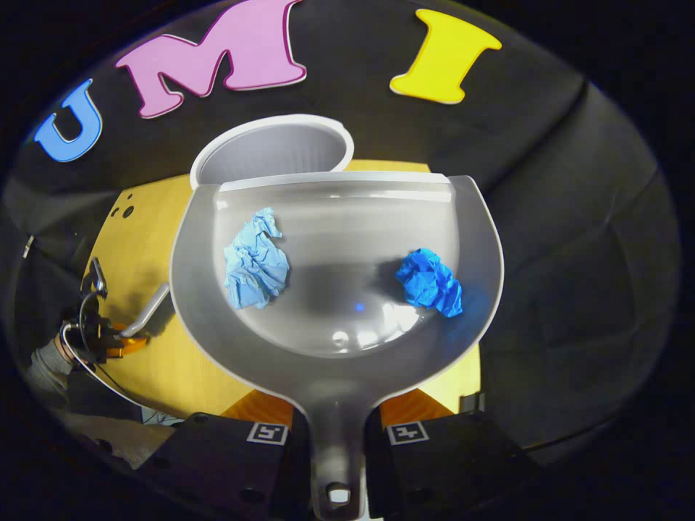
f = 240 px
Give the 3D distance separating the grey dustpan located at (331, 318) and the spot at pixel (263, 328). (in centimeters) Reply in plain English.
A straight line from the grey dustpan located at (331, 318) to the spot at pixel (263, 328) would be 4.8 cm long.
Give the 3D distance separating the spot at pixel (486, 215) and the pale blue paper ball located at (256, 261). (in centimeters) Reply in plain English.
A straight line from the spot at pixel (486, 215) to the pale blue paper ball located at (256, 261) would be 16.9 cm long.
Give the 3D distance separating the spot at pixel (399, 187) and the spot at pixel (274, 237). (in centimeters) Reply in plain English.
A straight line from the spot at pixel (399, 187) to the spot at pixel (274, 237) would be 10.3 cm long.
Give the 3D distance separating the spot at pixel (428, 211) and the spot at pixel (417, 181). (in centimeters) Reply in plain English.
A straight line from the spot at pixel (428, 211) to the spot at pixel (417, 181) would be 2.7 cm long.
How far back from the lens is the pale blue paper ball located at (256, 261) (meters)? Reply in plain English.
Looking through the camera, the pale blue paper ball located at (256, 261) is about 0.158 m away.
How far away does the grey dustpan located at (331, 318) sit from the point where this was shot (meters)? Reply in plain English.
The distance between the lens and the grey dustpan located at (331, 318) is 0.146 m.
